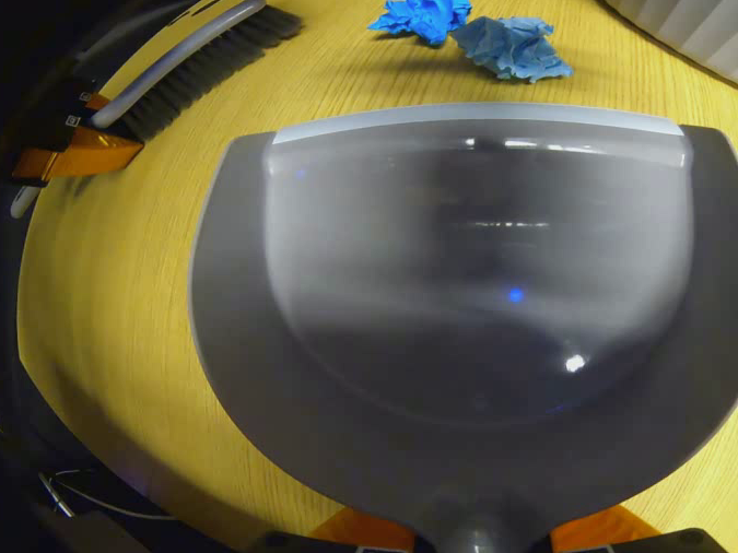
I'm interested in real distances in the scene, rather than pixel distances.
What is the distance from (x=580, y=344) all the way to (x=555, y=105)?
11.6 cm

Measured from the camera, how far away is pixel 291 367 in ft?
0.449

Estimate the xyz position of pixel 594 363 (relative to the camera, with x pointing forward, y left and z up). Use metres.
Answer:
(0.107, -0.083, -0.037)

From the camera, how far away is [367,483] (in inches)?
3.87

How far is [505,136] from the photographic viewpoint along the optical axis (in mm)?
122

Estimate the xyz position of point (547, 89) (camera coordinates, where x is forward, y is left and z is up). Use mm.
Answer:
(125, -72, 102)

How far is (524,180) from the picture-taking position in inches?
4.77

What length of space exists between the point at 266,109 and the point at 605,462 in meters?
0.241

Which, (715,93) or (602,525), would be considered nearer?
(602,525)

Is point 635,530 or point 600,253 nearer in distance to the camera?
point 635,530

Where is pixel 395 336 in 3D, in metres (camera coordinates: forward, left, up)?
(0.134, -0.010, -0.026)

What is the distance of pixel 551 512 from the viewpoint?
7.1 cm

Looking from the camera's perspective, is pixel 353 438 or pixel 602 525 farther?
pixel 353 438

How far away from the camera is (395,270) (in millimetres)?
136

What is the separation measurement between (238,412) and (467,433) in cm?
8.5

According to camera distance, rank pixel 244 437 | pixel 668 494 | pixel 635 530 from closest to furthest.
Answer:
pixel 635 530 → pixel 668 494 → pixel 244 437

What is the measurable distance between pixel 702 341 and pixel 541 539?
3.75 inches

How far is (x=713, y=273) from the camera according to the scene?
0.082 metres

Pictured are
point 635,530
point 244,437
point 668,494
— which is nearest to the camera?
point 635,530

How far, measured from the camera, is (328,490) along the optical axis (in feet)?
0.303

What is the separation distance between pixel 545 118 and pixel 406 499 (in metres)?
0.170

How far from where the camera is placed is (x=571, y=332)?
0.112m

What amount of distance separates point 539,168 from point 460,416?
0.116 metres
